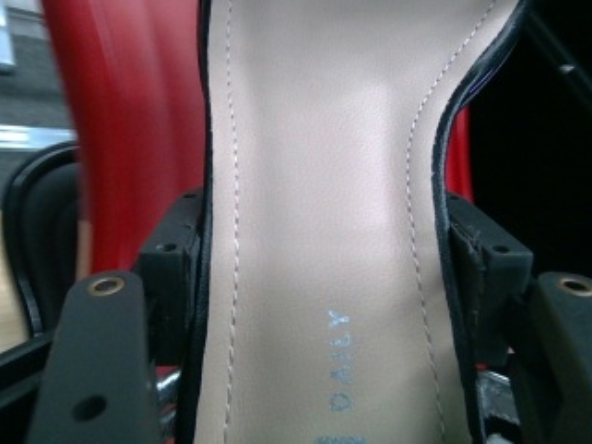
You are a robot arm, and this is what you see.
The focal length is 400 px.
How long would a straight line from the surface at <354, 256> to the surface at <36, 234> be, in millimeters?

265 mm

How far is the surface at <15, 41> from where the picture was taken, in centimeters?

133.4 cm

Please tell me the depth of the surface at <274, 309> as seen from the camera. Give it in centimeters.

8.5 cm

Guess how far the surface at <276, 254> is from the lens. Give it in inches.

3.5 in

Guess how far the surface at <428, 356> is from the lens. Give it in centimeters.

8.1 cm

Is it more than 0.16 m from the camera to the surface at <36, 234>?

yes

